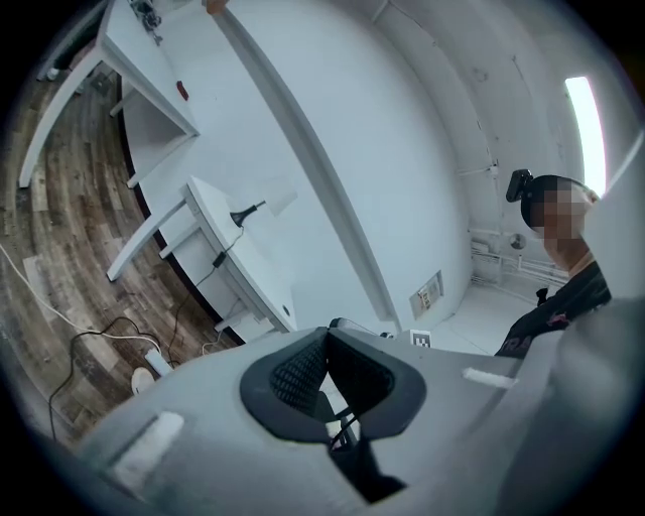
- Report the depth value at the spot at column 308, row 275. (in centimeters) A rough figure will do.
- The spot at column 308, row 275 has a depth from the camera of 123 cm.
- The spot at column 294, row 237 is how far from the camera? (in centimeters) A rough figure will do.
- The spot at column 294, row 237 has a depth from the camera of 114 cm.
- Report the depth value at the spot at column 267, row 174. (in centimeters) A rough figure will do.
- From the viewpoint of this photo, the spot at column 267, row 174 is 100 cm away.
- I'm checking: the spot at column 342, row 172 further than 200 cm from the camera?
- no
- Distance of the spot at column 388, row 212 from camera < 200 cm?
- yes
